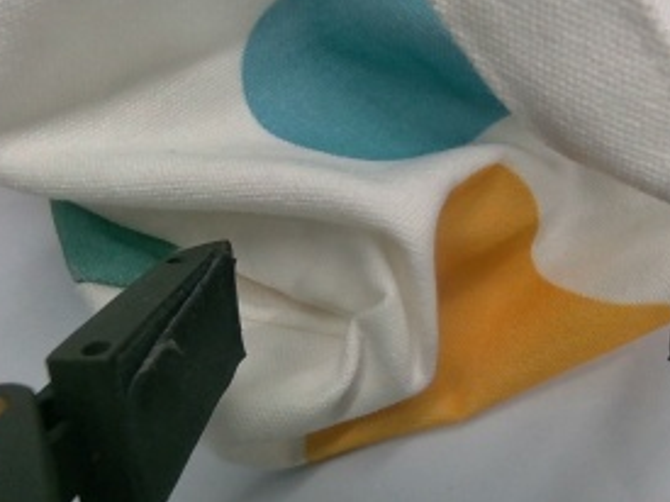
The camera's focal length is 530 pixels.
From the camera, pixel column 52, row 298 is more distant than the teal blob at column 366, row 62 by 0.9 inches.
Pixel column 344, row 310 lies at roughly 4.9 inches from the camera.
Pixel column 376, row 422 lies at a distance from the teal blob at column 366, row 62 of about 3.3 inches.
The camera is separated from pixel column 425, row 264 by 4.1 inches.
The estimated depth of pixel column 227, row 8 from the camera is 4.7 inches.
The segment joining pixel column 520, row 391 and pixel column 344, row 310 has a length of 1.9 inches.
